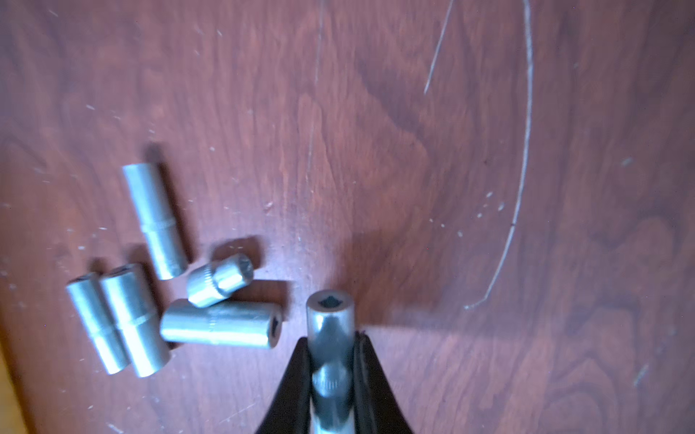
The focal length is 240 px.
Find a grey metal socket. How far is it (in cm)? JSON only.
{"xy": [225, 276], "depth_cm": 9.4}
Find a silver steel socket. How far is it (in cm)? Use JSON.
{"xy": [83, 288], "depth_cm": 11.0}
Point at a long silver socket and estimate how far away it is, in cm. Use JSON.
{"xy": [148, 193], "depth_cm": 9.4}
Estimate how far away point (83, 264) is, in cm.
11.9
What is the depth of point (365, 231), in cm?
9.4
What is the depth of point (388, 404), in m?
0.063
